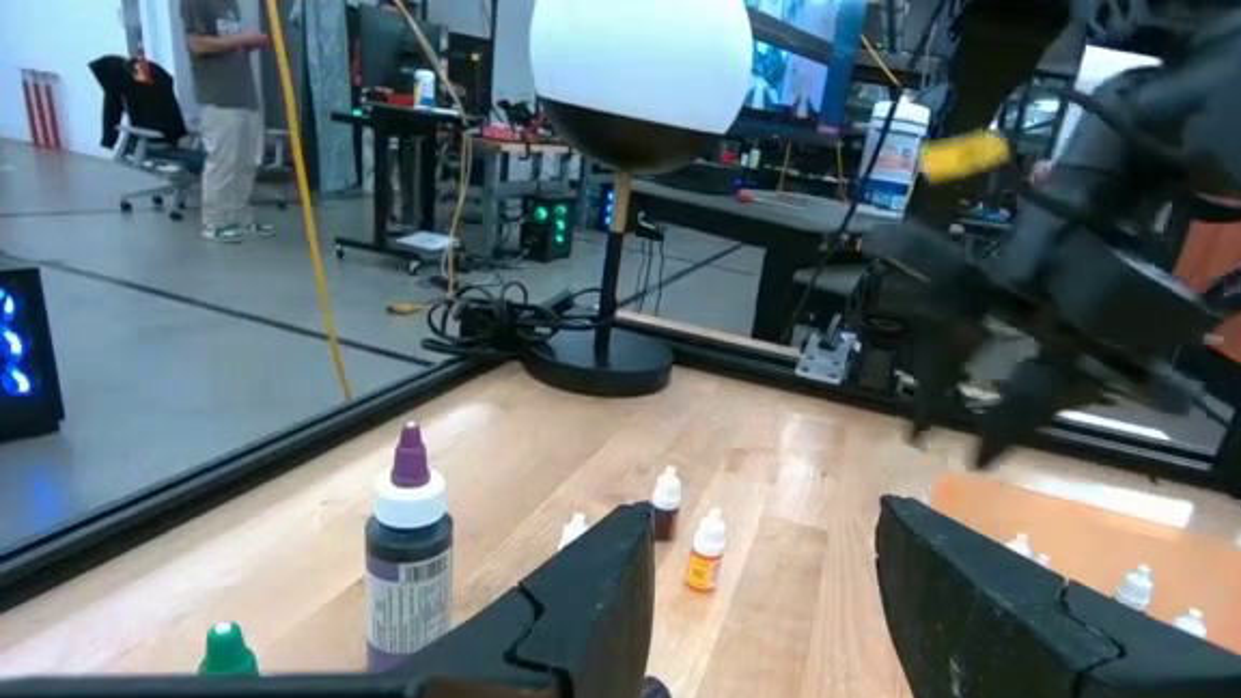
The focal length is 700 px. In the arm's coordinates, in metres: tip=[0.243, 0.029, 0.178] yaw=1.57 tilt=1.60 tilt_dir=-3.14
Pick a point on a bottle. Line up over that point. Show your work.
Bottle: at (410, 535)
Spot straight below the gripper: below the picture
Error right in the picture ≈ -0.108 m
Error up in the picture ≈ 0.147 m
Picture right, in the arm's axes = (cos(yaw), sin(yaw)) = (cos(1.57), sin(1.57)) = (0.001, 1.000)
Picture up, in the arm's axes = (-sin(yaw), cos(yaw)) = (-1.000, 0.001)
Move = error right × picture right + error up × picture up = -0.108 × (0.001, 1.000) + 0.147 × (-1.000, 0.001) = (-0.147, -0.108) m
New position = tip + move = (0.243, 0.029) + (-0.147, -0.108) = (0.096, -0.079) m
Length of the move = √((-0.147)² + (-0.108)²) = 0.182 m
Lined up to begin with (within 0.02 m)? 0.182 ≥ 0.02, so no
